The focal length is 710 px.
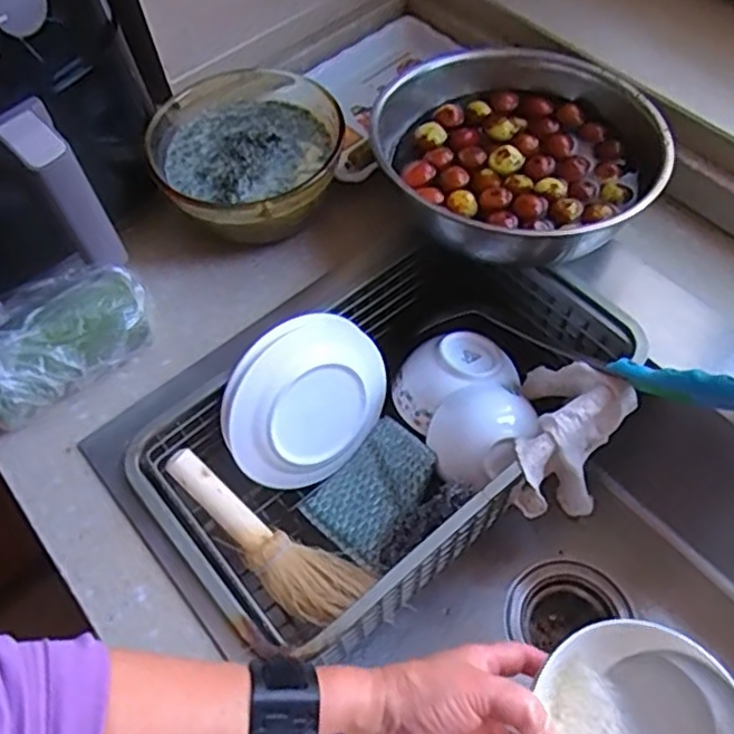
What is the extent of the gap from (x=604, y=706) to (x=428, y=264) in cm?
37.7

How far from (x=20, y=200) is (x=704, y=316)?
591 mm

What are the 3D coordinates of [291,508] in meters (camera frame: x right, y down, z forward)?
(-0.067, 0.125, 0.635)

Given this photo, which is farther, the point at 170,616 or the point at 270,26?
the point at 270,26

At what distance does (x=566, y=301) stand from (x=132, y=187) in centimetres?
40.0

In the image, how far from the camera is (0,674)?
0.32 meters

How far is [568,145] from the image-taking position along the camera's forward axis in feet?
2.06

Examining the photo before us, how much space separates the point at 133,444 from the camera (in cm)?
53.0

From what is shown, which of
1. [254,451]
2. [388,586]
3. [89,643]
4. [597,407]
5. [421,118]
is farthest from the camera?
[421,118]

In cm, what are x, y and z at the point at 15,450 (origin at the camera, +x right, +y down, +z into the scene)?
(-27.2, 6.4, 55.2)

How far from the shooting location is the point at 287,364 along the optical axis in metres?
0.56

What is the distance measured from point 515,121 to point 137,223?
1.167ft

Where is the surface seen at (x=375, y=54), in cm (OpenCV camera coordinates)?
(0.9, -33.3, 76.0)

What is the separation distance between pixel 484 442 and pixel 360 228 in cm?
22.2

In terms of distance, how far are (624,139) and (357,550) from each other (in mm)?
420

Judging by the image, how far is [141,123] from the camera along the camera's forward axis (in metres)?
0.62

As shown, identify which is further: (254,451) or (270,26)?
(270,26)

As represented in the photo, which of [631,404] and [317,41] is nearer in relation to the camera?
[631,404]

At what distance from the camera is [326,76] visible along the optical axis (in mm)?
745

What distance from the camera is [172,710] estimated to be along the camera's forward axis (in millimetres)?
344

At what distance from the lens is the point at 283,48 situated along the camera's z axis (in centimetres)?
71.3

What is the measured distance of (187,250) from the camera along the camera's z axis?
0.67m

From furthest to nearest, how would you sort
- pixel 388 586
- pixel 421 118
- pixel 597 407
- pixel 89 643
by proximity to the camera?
pixel 421 118, pixel 597 407, pixel 388 586, pixel 89 643
